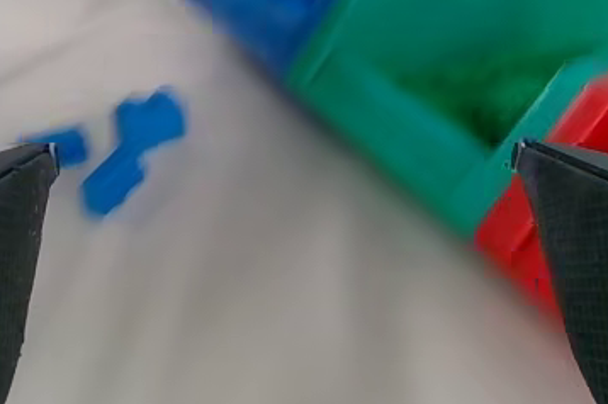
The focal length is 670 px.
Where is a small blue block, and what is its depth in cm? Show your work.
Location: (109, 184)
Endpoints: (86, 208), (138, 156)
Span in pixels = √((138 - 86)² + (208 - 156)²) = 74 px
True span ≈ 3.1 cm
Depth = focal length · true span / span in pixels = 670 · 3.1 / 74 = 28.1 cm
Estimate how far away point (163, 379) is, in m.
0.207
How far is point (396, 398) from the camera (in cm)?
20.1
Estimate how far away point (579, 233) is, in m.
0.085
